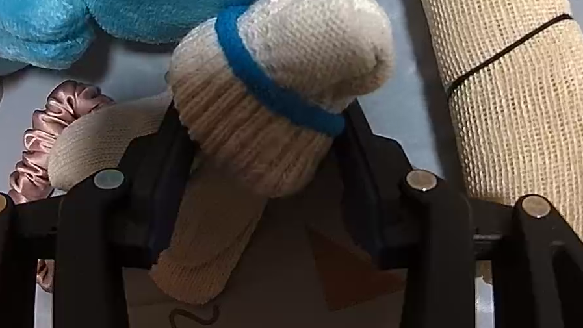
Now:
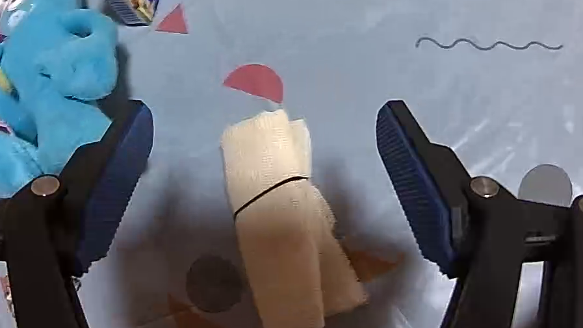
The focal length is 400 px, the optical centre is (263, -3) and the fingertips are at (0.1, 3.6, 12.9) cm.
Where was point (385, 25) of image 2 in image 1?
out of view
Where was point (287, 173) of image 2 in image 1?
[555, 7]
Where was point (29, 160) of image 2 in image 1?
out of view
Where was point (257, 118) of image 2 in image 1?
out of view
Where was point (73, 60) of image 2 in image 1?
out of view
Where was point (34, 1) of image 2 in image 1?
out of view
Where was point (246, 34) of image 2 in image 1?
out of view
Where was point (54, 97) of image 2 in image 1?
out of view
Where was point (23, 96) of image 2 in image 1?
out of view
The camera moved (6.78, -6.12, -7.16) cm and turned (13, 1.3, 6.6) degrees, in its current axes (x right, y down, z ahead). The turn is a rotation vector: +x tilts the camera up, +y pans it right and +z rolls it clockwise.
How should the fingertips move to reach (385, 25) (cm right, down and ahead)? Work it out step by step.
In image 1: out of view, so can't triangulate
Depth ≈ 22.7 cm
Right of the camera ≈ 7.1 cm
Down from the camera ≈ 1.6 cm
Offset = (right, down, depth) − fingertips = (7.1, 1.6, 22.7) − (0.1, 3.6, 12.9) = (7.0, -2.0, 9.8) cm
Would closing now pinch that exact spot? no
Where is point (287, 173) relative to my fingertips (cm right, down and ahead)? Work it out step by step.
In image 1: (555, 7)
Lens distortion: too large to triangulate
Depth ≈ 15.9 cm
Right of the camera ≈ 1.0 cm
Down from the camera ≈ 7.5 cm
Offset = (right, down, depth) − fingertips = (1.0, 7.5, 15.9) − (0.1, 3.6, 12.9) = (0.9, 3.9, 3.0) cm
Would closing now pinch that exact spot? no
